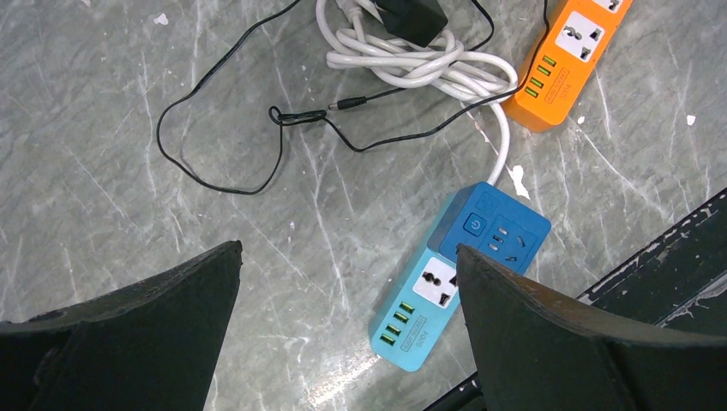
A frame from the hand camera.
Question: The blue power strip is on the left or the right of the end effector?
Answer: My answer: right.

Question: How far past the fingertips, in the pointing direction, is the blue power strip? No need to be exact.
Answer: Approximately 0.07 metres.

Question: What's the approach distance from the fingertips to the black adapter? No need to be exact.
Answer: 0.21 metres or so.

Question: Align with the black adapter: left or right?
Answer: Right, I think.

